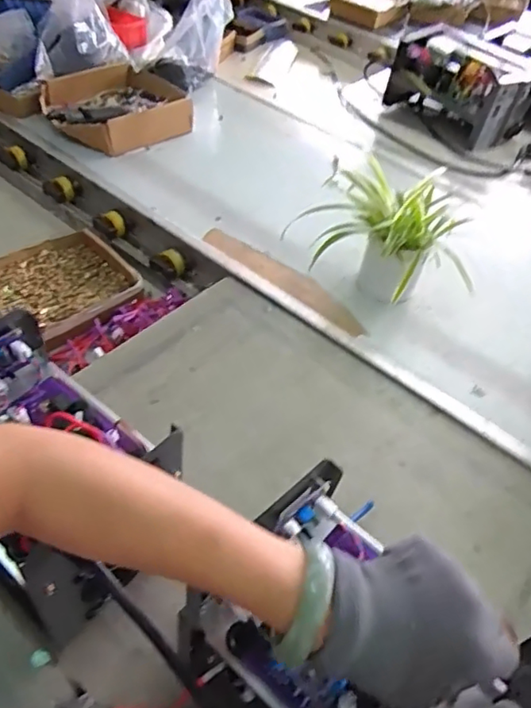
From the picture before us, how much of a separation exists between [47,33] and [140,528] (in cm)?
122.7

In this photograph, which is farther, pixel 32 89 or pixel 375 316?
pixel 32 89

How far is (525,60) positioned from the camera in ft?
4.350

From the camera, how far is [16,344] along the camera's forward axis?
1.693 ft

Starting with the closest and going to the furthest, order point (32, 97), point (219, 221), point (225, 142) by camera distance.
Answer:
point (219, 221) → point (32, 97) → point (225, 142)

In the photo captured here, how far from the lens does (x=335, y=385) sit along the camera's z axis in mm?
775

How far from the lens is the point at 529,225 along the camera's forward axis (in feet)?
3.653

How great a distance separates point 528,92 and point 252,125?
2.032ft

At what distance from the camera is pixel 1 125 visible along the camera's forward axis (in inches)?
46.70

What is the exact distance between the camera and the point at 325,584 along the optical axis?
1.091 ft

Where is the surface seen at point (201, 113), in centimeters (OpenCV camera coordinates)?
(-15.1, -56.3, 133.5)

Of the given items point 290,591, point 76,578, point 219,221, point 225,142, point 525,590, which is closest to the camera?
point 290,591

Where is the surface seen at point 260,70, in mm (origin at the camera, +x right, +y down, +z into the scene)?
(-16, -875, 1765)

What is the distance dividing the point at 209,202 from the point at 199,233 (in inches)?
3.57

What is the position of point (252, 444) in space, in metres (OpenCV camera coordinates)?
(-0.017, 0.112, 0.706)

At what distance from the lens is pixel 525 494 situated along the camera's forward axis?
0.685 metres

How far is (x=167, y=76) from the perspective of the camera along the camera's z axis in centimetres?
136.0

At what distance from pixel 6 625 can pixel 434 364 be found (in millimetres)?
601

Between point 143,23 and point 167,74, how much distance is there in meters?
0.154

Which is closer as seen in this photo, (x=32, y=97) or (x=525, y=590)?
(x=525, y=590)

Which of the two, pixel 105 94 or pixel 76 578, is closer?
pixel 76 578

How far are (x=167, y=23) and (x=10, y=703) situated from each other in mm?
1502

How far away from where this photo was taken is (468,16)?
6.379 ft
